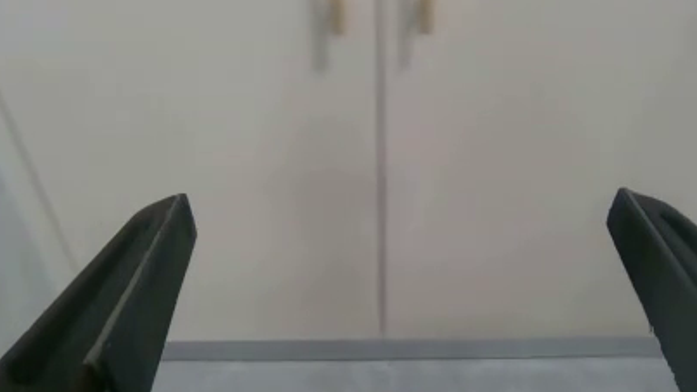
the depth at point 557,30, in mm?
About 546 mm.

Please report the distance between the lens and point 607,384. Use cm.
About 83 cm.

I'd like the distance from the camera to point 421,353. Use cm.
About 88 cm.

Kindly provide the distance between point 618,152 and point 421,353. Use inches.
About 17 in.

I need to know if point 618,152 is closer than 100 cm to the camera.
Yes.

